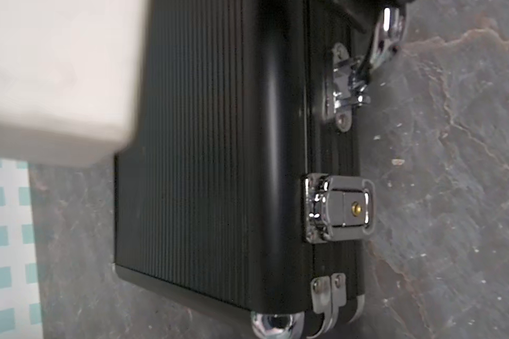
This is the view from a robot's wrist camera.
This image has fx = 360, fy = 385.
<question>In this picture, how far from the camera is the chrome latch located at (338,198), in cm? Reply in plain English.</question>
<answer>About 15.0 cm from the camera.</answer>
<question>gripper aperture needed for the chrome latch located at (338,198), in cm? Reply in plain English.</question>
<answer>2.6 cm or so.</answer>
